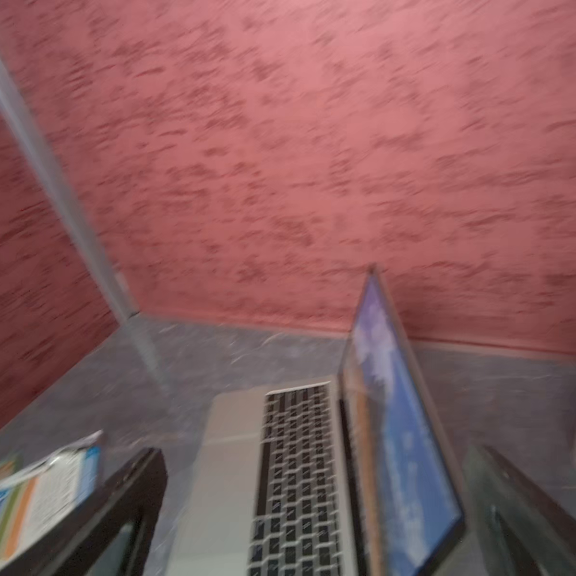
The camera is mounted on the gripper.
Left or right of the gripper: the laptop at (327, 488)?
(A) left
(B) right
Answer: (B) right
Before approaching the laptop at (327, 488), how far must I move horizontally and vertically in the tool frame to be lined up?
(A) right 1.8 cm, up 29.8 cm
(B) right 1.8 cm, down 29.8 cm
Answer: (B) right 1.8 cm, down 29.8 cm
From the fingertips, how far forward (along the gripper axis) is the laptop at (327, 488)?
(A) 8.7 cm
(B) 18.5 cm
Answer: (B) 18.5 cm
